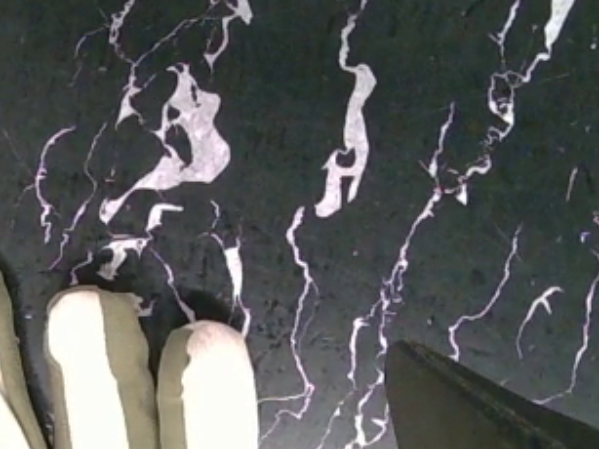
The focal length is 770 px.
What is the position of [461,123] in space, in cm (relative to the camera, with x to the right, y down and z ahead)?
(5.3, -3.4, 27.5)

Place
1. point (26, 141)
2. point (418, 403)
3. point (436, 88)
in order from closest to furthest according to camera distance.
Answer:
point (418, 403)
point (26, 141)
point (436, 88)

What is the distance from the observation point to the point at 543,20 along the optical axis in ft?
0.91

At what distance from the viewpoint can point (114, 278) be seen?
0.26m

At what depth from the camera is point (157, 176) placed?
25.8 cm

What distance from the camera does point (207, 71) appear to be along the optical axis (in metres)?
0.26

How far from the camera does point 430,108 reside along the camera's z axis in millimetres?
273

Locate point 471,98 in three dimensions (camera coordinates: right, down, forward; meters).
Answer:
(0.056, -0.042, 0.275)

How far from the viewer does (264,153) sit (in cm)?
26.4

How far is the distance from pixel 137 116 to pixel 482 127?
0.385 feet

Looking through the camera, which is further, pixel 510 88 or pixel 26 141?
pixel 510 88

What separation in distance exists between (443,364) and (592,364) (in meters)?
0.18

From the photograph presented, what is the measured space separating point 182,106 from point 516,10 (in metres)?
0.12

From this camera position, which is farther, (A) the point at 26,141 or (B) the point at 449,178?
(B) the point at 449,178

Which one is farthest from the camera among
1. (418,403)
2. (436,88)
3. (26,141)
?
(436,88)

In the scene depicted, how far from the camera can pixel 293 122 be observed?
26.5 cm

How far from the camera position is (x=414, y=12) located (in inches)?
10.62

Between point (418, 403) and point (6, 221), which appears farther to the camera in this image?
point (6, 221)

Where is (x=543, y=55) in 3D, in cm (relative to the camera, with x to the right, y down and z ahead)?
(8.0, -5.6, 27.9)

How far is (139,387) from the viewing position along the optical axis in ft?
0.81

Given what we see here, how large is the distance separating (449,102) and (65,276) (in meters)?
0.14

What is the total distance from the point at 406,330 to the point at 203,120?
10.2cm

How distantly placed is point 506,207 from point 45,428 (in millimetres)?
177
